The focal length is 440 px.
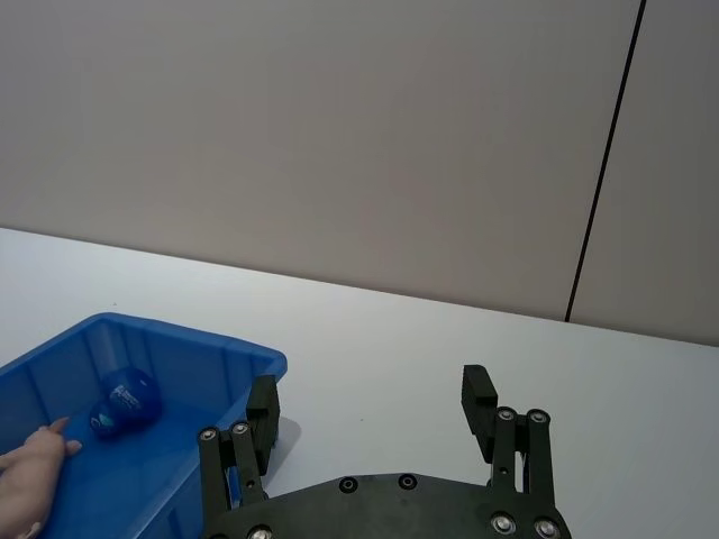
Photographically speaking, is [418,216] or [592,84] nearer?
[592,84]

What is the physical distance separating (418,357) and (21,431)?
0.323 m

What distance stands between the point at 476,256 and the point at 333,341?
7.62 inches

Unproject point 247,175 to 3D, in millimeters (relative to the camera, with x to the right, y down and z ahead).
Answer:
(-137, -119, 555)

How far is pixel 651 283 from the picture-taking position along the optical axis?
1.522 ft

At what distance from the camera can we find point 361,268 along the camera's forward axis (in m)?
0.562

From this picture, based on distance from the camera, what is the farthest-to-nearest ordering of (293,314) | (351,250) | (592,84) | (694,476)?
(351,250)
(293,314)
(592,84)
(694,476)

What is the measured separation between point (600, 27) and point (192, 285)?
1.691 feet

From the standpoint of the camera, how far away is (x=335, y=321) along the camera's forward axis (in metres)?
0.494

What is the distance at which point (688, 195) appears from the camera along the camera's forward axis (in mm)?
420

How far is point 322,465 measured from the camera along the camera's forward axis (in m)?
0.319

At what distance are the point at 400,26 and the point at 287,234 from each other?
274mm

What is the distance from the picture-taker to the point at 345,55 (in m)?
0.462

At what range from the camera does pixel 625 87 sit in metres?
0.402

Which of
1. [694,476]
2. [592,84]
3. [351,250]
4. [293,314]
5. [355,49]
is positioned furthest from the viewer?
[351,250]

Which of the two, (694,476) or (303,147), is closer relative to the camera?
(694,476)

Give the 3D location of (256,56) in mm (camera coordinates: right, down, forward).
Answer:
(-112, -238, 490)

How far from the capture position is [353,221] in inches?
21.18

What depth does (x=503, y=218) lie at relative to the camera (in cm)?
48.4

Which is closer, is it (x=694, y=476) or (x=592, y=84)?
(x=694, y=476)

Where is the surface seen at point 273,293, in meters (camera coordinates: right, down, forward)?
(-0.103, 0.029, 0.545)

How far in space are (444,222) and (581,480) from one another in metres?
0.287

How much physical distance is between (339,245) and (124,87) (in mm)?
338
